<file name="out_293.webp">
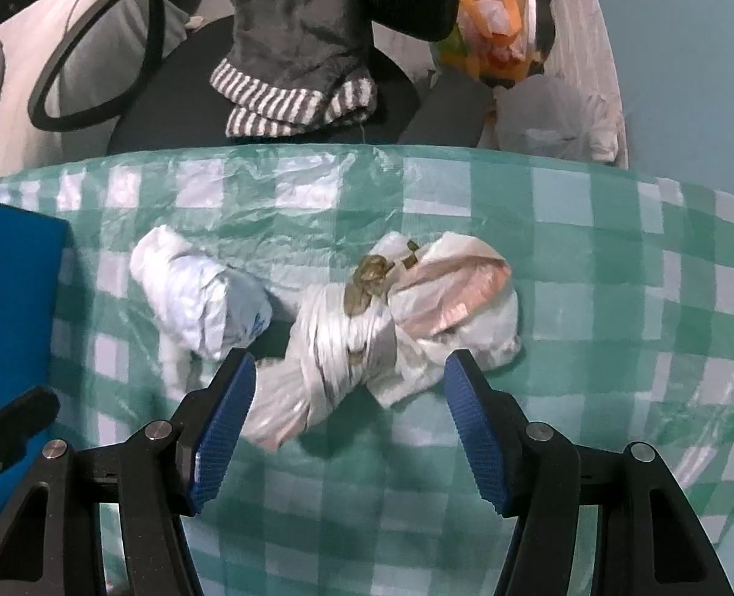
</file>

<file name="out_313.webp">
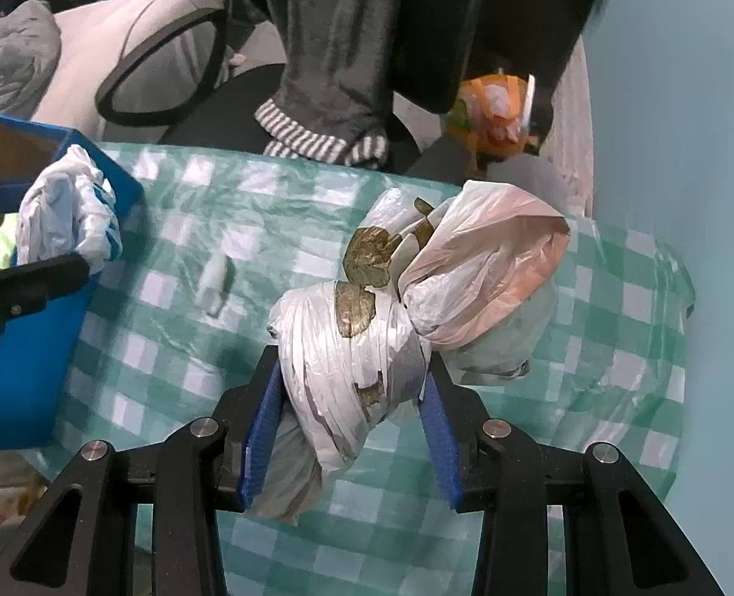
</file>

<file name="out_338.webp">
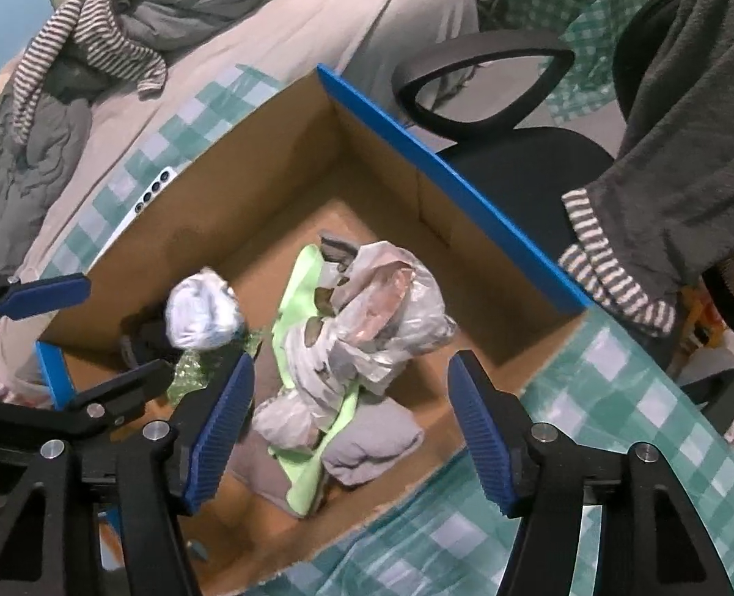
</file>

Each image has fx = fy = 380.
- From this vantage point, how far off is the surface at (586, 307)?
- Roughly 15.9 cm
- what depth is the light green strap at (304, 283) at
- Roughly 23.5 cm
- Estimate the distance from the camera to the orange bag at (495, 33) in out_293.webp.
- Roughly 52.5 cm
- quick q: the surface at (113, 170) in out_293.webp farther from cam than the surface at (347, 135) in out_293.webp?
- No
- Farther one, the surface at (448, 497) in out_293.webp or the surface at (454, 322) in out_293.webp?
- The surface at (448, 497) in out_293.webp
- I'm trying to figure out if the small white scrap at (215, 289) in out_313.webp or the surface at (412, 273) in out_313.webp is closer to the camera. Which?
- The surface at (412, 273) in out_313.webp
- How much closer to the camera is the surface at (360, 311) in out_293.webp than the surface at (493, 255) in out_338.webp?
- 5.6 cm
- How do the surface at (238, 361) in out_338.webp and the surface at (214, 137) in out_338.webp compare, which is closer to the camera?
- The surface at (238, 361) in out_338.webp
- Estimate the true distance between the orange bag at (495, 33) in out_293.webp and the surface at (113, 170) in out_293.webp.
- Roughly 64.5 cm
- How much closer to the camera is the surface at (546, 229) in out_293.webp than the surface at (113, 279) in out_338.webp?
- 5.7 cm
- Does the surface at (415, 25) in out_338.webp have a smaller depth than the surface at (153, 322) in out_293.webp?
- No
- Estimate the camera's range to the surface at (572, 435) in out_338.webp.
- Roughly 24.4 cm
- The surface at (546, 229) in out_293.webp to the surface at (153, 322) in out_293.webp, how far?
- Roughly 23.6 cm
